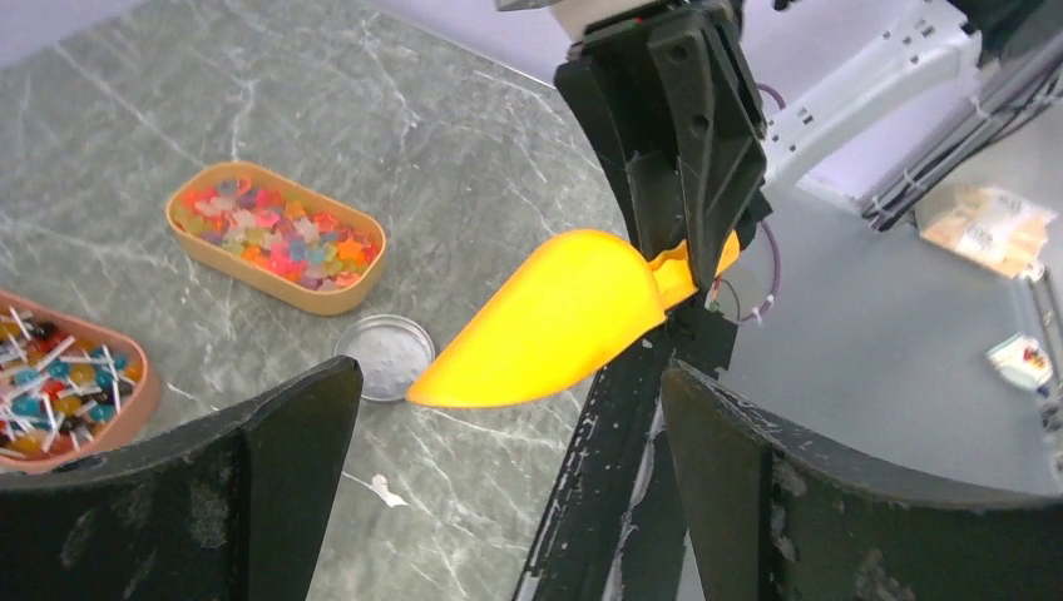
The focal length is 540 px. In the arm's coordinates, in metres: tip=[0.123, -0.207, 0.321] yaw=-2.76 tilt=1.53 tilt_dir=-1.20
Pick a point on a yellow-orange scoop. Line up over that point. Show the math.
Yellow-orange scoop: at (584, 297)
Going straight down, the gripper lands at: (493, 400)
Offset right in the picture ~ 0.027 m
Offset up in the picture ~ 0.037 m
Picture right, in the arm's axes = (cos(yaw), sin(yaw)) = (cos(-2.76), sin(-2.76)) = (-0.928, -0.372)
Picture up, in the arm's axes = (-sin(yaw), cos(yaw)) = (0.372, -0.928)
Move = offset right * picture right + offset up * picture up = 0.027 * (-0.928, -0.372) + 0.037 * (0.372, -0.928) = (-0.011, -0.044) m
Goal = tip + move = (0.123, -0.207) + (-0.011, -0.044) = (0.112, -0.251) m
Distance to move = sqrt((-0.011)**2 + (-0.044)**2) = 0.045 m
Already lined up (within 0.02 m)? 0.045 >= 0.02, so no
